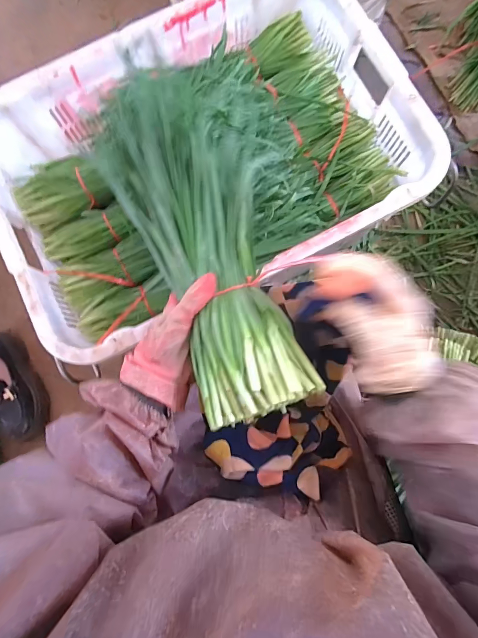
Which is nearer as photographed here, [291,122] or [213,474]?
[213,474]

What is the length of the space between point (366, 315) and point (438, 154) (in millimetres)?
391

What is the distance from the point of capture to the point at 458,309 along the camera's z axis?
81.5 cm

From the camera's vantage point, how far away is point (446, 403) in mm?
262

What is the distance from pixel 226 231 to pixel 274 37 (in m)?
0.52

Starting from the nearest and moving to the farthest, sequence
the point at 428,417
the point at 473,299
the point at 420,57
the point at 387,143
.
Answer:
the point at 428,417
the point at 387,143
the point at 473,299
the point at 420,57

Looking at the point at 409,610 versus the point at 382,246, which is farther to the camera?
the point at 382,246

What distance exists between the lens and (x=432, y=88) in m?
0.95

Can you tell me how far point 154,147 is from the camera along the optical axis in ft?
1.24

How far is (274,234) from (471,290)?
1.857 feet

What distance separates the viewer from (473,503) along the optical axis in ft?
0.85

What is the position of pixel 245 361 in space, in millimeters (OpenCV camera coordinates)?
(6, 38, 311)

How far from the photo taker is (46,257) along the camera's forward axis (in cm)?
59.2

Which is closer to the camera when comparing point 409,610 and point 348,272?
point 409,610

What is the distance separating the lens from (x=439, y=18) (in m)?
0.99

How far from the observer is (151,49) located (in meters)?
0.60

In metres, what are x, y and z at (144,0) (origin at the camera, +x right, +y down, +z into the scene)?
(-0.278, -0.934, 1.004)

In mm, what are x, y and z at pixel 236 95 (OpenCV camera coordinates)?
(-4, -389, 595)

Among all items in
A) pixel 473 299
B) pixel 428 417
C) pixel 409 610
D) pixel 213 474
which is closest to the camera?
pixel 409 610

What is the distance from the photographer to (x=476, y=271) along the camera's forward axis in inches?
32.78

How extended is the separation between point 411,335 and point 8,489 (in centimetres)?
33.5

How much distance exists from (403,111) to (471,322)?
1.678 feet

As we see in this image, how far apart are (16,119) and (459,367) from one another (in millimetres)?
753
